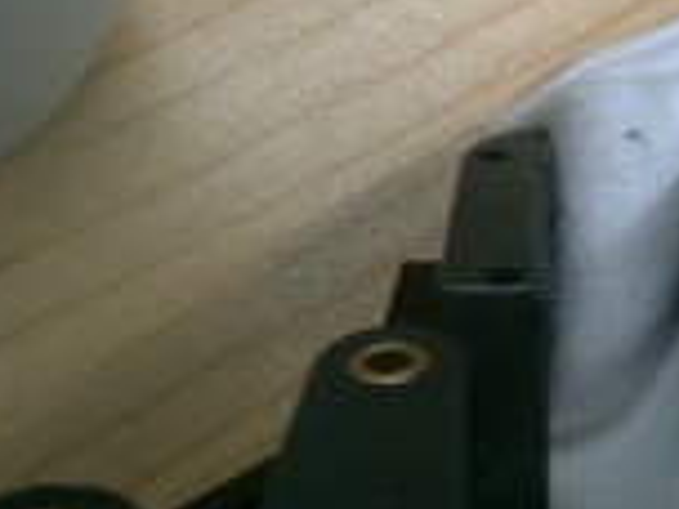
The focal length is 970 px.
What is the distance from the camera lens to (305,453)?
65mm

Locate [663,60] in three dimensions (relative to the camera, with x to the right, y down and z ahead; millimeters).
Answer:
(56, -34, 160)

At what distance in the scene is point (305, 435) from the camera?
0.219ft

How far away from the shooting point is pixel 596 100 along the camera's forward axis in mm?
123

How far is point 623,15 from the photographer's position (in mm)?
168

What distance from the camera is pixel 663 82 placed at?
5.01 inches

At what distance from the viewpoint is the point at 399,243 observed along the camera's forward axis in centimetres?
14.5

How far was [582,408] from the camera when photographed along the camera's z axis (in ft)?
0.355

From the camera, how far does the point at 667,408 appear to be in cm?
10.9

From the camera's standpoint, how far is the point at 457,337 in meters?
0.079

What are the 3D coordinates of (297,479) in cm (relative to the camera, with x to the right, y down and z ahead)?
(-0.2, 1.4, 6.3)

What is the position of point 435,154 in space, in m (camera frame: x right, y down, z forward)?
(0.016, -0.016, 0.154)
